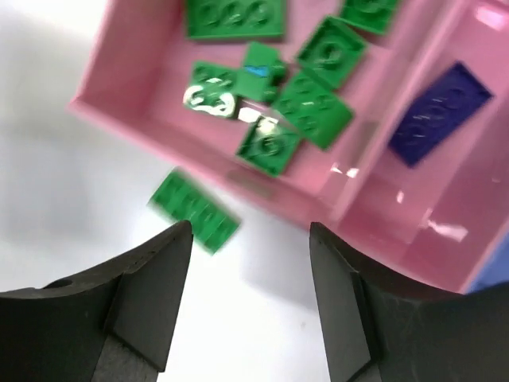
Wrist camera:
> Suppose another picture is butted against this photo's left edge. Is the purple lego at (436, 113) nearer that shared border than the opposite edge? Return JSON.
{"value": "no"}
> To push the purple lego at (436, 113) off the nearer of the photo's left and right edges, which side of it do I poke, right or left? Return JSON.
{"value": "left"}
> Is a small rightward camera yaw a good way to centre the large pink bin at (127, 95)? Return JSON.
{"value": "no"}
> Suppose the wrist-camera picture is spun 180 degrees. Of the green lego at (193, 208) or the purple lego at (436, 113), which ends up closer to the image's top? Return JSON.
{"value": "the green lego"}
